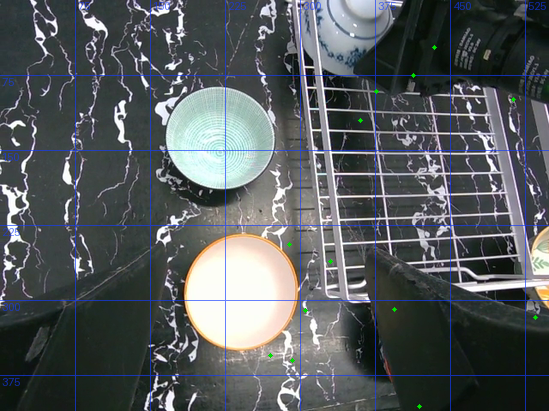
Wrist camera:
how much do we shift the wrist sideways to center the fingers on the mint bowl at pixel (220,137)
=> Left 5.5 centimetres.
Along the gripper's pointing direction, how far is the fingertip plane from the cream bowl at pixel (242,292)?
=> About 8.0 centimetres.
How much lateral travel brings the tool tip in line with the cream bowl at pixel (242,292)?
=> Left 2.6 centimetres.
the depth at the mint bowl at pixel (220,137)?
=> About 38.7 centimetres.
